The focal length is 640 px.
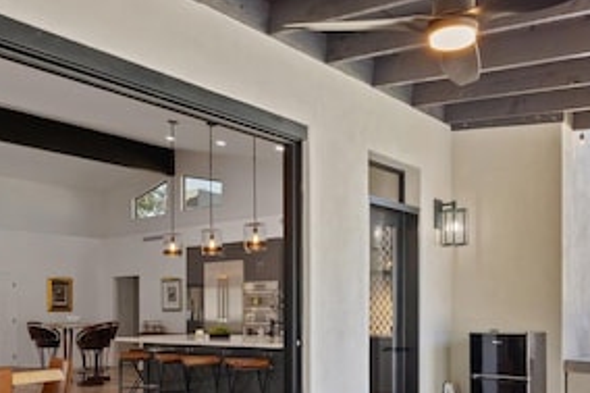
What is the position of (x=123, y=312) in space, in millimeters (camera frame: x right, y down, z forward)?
(-3827, 2584, 13806)

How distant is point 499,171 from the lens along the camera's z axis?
6.18 m

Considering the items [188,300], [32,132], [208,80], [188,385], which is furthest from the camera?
[188,300]

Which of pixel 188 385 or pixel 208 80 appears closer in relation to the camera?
pixel 208 80

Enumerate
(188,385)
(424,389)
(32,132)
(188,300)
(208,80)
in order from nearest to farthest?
1. (208,80)
2. (424,389)
3. (188,385)
4. (32,132)
5. (188,300)

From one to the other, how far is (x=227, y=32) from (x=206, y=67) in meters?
0.33

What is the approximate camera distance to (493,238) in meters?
6.08

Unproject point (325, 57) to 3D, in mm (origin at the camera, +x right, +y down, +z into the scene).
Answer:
(176, -910, 4595)

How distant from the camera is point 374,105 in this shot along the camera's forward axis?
5.22 metres

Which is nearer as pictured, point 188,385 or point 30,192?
point 188,385

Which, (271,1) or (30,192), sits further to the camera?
(30,192)

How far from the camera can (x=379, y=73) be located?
202 inches

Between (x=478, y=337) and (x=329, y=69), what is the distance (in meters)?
2.58

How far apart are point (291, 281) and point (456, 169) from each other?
2766 millimetres

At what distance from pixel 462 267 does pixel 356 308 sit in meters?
1.92

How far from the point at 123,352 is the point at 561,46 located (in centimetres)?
600

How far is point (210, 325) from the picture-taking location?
1160 centimetres

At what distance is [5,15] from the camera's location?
2623 mm

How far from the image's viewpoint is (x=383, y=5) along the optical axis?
3.75 metres

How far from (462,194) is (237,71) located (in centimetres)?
313

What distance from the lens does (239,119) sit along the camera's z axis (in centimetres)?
383

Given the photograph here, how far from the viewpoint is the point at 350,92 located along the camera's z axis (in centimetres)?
494

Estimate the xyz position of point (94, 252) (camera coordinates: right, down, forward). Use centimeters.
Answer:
(-452, 125, 1403)
